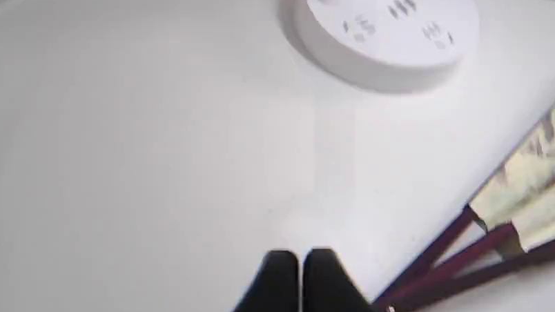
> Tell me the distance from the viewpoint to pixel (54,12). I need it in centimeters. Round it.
45 centimeters
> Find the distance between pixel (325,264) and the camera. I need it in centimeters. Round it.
11 centimeters
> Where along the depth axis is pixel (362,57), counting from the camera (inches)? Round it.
18 inches
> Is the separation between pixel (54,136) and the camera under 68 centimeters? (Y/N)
Y
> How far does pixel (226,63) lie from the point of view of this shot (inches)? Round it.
18 inches
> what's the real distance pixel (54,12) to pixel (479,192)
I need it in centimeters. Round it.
33 centimeters
